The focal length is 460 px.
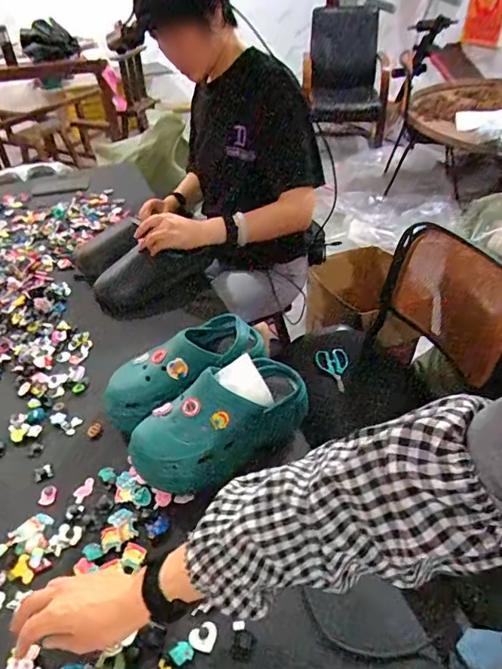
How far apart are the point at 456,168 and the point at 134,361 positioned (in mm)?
2477

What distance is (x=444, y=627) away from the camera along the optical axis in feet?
1.526

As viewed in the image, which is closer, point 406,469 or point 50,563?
point 406,469

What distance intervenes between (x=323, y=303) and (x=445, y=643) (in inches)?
47.64

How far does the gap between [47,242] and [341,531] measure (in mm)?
1031

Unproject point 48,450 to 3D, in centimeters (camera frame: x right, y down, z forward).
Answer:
(-30.0, 17.3, 67.7)

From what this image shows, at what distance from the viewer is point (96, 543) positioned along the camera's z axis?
1.874ft

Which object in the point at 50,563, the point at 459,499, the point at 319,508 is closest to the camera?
the point at 459,499

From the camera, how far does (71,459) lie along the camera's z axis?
0.668 meters

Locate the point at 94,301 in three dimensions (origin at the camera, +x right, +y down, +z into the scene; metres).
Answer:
(-0.318, -0.067, 0.927)

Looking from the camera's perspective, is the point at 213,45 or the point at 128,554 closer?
the point at 128,554

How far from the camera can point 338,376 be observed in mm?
1274

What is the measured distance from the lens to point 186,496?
0.611 meters

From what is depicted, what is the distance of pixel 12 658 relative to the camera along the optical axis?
48.8 cm

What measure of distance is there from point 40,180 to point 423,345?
51.08 inches

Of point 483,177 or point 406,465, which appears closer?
point 406,465

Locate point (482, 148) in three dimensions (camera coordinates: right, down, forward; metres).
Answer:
(1.197, -0.960, 2.358)

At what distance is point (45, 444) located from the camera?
68.5 cm

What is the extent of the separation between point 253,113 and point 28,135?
6.527 feet

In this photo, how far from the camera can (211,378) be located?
626mm

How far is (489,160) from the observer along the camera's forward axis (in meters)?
2.402

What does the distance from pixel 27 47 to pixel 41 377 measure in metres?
2.085

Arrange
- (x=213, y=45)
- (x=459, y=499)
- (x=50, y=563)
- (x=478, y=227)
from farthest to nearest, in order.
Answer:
1. (x=478, y=227)
2. (x=213, y=45)
3. (x=50, y=563)
4. (x=459, y=499)
